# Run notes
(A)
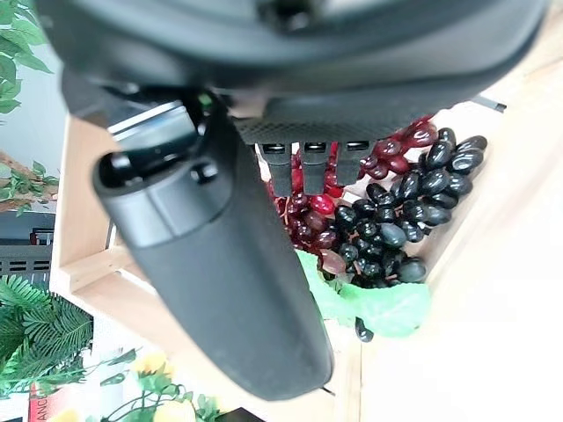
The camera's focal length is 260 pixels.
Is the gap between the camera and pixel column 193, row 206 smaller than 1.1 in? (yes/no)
No
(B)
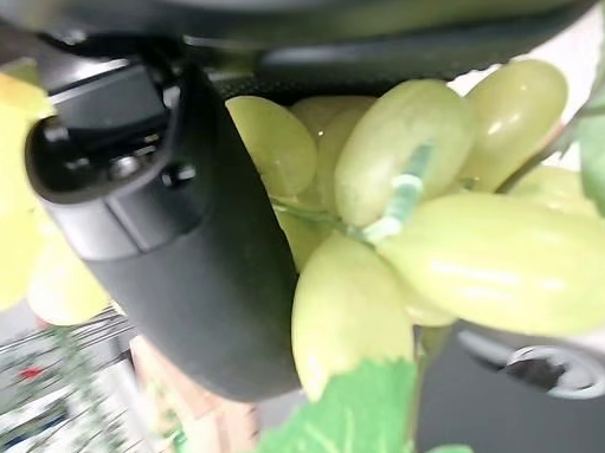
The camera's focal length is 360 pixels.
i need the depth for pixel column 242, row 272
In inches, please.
About 2.4 in
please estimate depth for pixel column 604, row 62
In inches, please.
About 2.8 in
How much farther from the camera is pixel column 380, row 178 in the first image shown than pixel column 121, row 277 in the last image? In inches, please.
8.1 in
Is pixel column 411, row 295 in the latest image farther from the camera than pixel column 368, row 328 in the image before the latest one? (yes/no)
No
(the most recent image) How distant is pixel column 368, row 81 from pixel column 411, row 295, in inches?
About 1.6 in
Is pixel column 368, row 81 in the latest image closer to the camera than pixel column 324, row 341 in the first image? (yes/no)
Yes
